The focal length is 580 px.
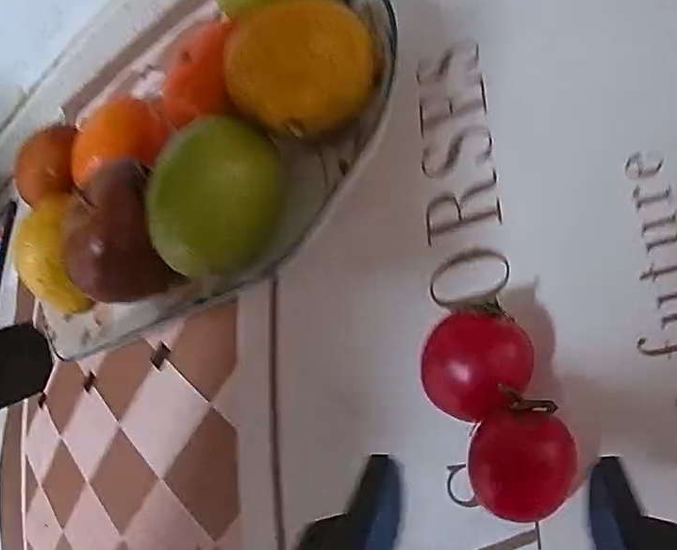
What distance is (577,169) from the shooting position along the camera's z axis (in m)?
0.171

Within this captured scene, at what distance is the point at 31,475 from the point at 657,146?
432 mm

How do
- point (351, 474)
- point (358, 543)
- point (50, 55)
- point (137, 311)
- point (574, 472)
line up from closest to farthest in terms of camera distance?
1. point (358, 543)
2. point (574, 472)
3. point (351, 474)
4. point (137, 311)
5. point (50, 55)

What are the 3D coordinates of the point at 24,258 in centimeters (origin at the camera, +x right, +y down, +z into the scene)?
(-18.2, -1.3, 29.8)

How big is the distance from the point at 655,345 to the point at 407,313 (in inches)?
3.29

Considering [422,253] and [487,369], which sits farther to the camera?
[422,253]

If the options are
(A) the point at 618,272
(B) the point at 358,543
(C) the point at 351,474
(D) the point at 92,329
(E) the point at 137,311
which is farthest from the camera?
(D) the point at 92,329

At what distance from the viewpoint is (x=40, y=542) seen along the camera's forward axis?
0.343 metres

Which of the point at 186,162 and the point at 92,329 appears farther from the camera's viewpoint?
the point at 92,329

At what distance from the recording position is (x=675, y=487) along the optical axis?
0.124 metres

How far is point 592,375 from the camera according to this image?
0.149 m

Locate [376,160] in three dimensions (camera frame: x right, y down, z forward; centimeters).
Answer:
(1.4, -4.5, 22.8)

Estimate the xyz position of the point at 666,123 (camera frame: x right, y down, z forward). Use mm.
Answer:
(99, -50, 156)

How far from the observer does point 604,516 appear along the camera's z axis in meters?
0.091

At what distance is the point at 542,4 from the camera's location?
203mm

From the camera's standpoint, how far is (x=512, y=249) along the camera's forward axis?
177 mm

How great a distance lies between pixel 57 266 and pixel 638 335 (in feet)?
0.933

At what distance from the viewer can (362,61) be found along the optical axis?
0.657 feet

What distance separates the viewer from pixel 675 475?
12.5cm

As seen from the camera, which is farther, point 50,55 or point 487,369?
point 50,55

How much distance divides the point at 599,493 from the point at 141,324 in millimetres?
228

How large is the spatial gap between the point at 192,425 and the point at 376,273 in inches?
4.48
